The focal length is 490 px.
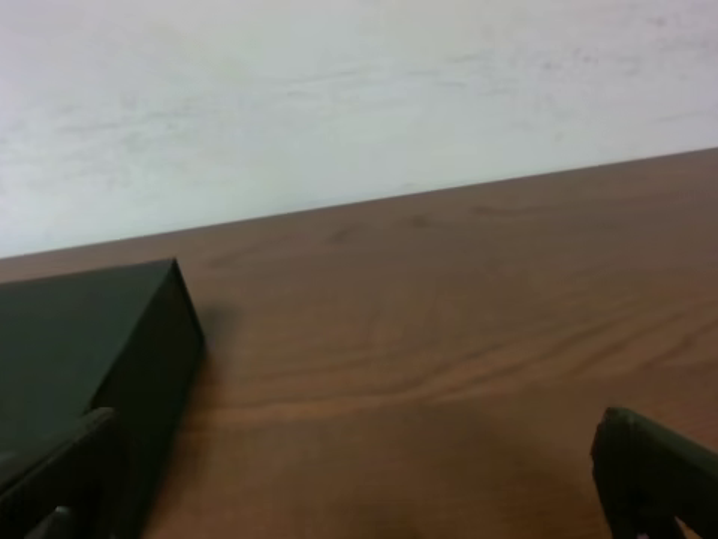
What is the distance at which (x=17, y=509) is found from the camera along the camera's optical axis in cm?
6.7

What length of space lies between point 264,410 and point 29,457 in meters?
0.273

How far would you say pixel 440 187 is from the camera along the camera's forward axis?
2.083 ft

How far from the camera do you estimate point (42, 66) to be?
1.731 feet

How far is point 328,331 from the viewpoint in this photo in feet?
1.324

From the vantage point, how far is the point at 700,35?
561mm

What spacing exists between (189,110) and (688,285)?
53.4 cm

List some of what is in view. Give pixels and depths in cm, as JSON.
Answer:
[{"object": "container", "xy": [23, 373], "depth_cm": 27.1}, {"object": "pale wall", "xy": [328, 104], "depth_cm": 56.9}]

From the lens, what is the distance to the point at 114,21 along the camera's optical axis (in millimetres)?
510

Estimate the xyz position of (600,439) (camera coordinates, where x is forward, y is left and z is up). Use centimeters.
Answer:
(9.2, -4.6, -3.2)

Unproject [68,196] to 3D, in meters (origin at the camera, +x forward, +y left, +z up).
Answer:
(0.605, 0.367, 0.092)

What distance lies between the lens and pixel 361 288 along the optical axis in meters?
0.454

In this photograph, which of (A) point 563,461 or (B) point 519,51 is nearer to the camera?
(A) point 563,461

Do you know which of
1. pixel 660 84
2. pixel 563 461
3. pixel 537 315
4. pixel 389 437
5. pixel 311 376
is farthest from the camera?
pixel 660 84

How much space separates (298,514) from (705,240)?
43.0 centimetres

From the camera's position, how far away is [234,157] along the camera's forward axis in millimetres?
595

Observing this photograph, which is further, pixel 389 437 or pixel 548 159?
pixel 548 159

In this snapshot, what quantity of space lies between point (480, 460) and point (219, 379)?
7.87 inches
